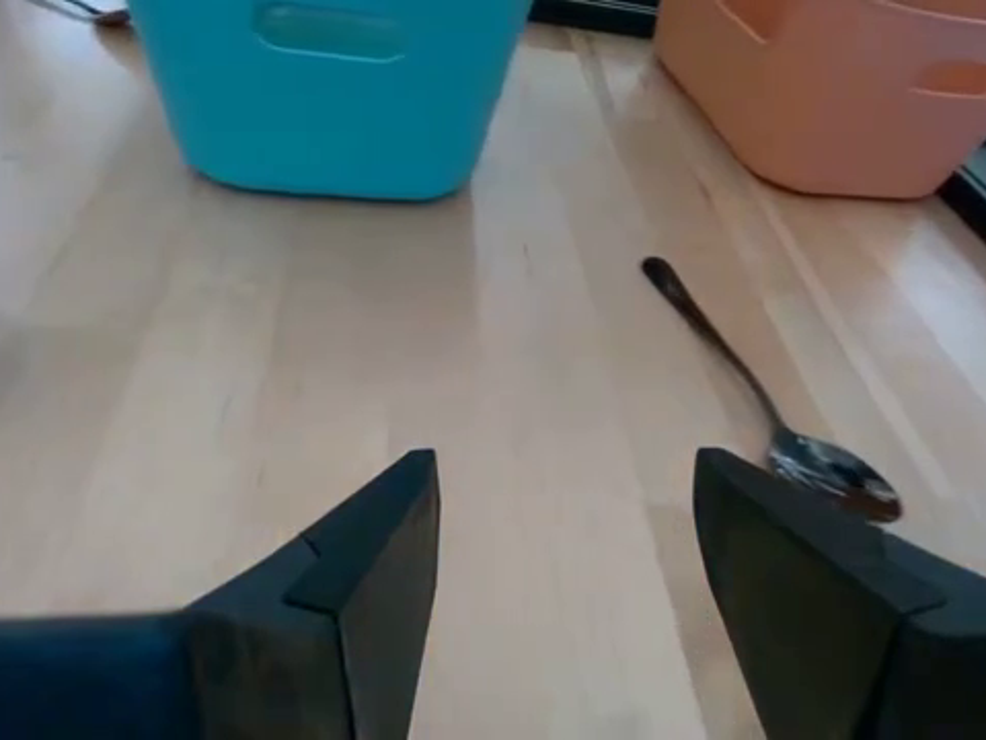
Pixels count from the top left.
<question>Suppose a robot must pull the black spoon seen at x=806, y=459, not push it, so it ends up further off-centre in the image. Which side of the black spoon seen at x=806, y=459 should the gripper hold, left or right?</question>
<answer>right</answer>
<question>Is a left pan the correct fix for the black spoon seen at x=806, y=459 being off-centre?</question>
<answer>no</answer>
